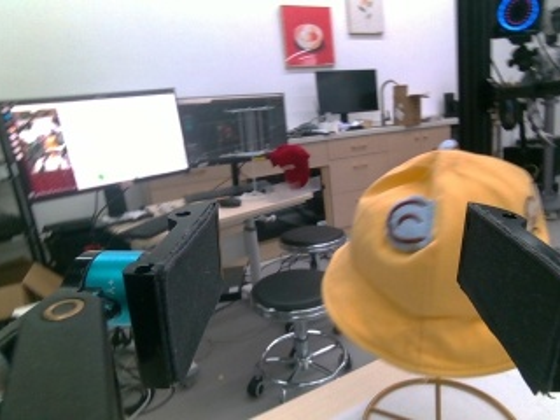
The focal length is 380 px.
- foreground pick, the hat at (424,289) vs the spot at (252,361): hat at (424,289)
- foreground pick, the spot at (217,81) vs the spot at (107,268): spot at (107,268)
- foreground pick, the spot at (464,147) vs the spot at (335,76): spot at (464,147)
